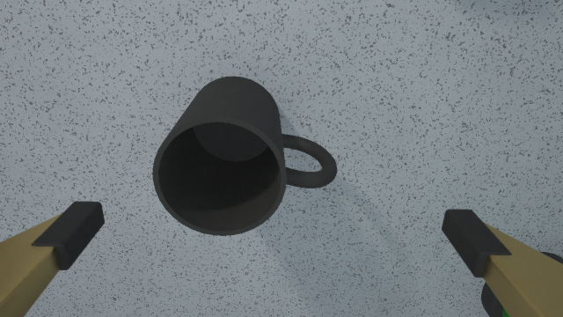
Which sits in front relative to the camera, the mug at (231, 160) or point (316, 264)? mug at (231, 160)
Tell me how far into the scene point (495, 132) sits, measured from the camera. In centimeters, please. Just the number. 30.4
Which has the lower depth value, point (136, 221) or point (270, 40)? point (270, 40)
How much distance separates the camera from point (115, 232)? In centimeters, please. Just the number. 32.9
